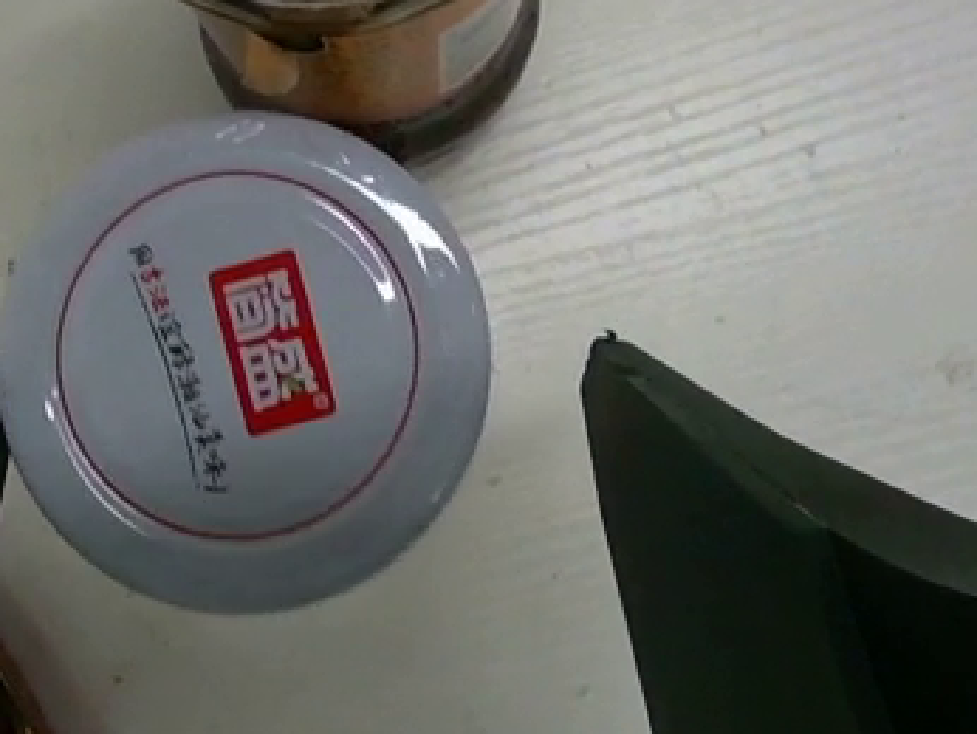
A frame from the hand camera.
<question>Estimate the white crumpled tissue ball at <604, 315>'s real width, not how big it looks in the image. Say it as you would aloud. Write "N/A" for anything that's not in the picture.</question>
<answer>N/A</answer>
